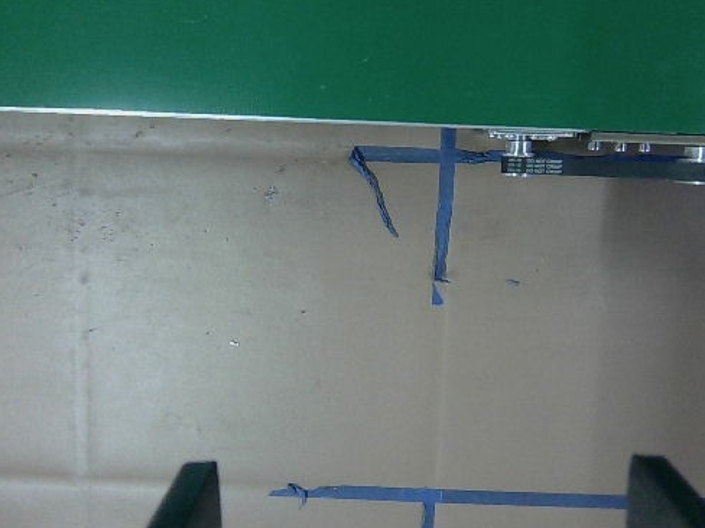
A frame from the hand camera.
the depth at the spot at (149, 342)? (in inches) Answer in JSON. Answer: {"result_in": 18.6}
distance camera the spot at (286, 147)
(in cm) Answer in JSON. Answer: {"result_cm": 44.8}
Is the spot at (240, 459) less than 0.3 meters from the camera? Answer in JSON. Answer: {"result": false}
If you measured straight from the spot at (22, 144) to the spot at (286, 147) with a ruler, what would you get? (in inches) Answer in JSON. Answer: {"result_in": 7.0}
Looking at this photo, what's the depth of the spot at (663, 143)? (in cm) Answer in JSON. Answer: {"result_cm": 36.7}
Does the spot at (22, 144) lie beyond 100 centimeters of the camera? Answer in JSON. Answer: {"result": false}
